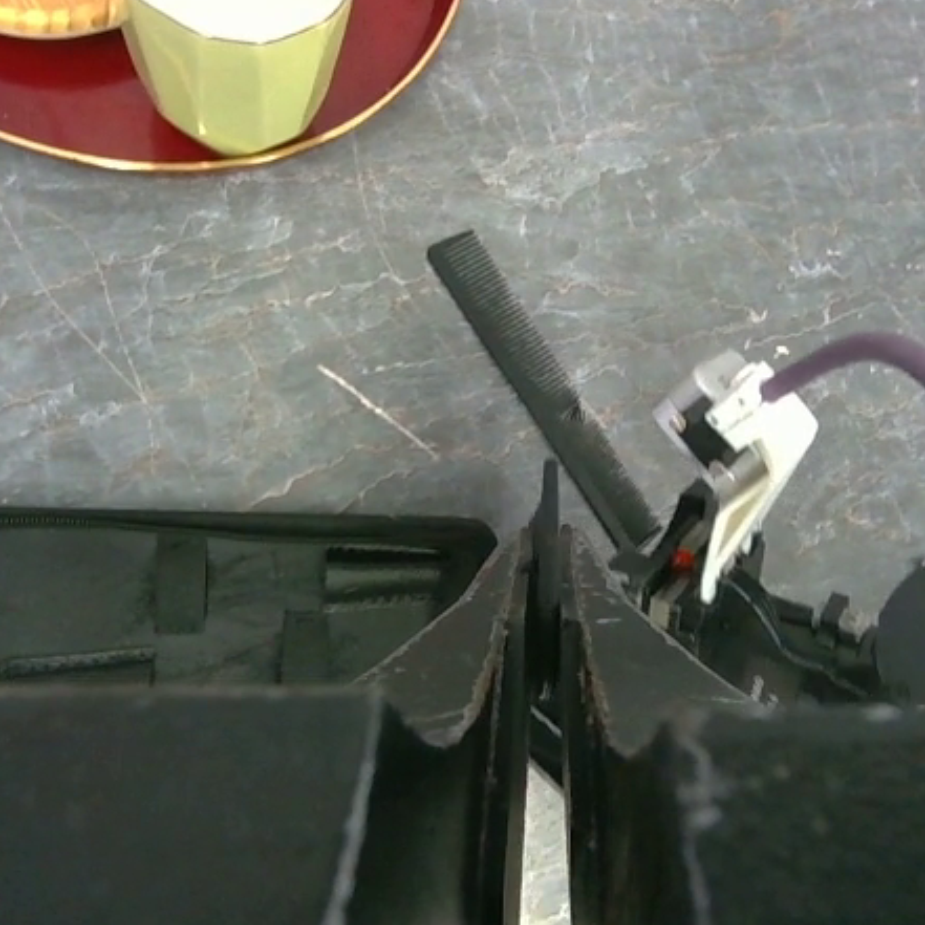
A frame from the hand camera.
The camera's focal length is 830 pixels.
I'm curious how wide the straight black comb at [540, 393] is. To grasp the straight black comb at [540, 393], the gripper must open about 29 mm.
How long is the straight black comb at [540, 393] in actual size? The length of the straight black comb at [540, 393] is about 182 mm.
